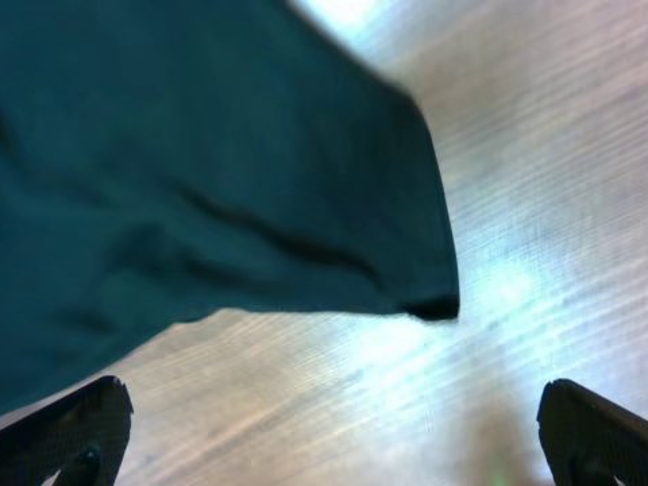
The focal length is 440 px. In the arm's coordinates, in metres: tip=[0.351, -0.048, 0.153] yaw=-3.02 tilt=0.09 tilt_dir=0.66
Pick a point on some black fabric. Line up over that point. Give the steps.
Black fabric: pixel (170, 169)
Going straight down, the gripper lands at: (357, 170)
Offset right in the image ≈ -0.106 m
Offset up in the image ≈ -0.003 m
Image right, in the arm's axes = (cos(yaw), sin(yaw)) = (cos(-3.02), sin(-3.02)) = (-0.993, -0.121)
Image up, in the arm's axes = (-sin(yaw), cos(yaw)) = (0.121, -0.993)
Move = offset right × image right + offset up × image up = -0.106 × (-0.993, -0.121) + (-0.003) × (0.121, -0.993) = (0.105, 0.016) m
New position = tip + move = (0.351, -0.048) + (0.105, 0.016) = (0.456, -0.032) m
Length of the move = √(0.105² + 0.016²) = 0.106 m
Lined up to begin with (within 0.02 m)? 0.106 ≥ 0.02, so no
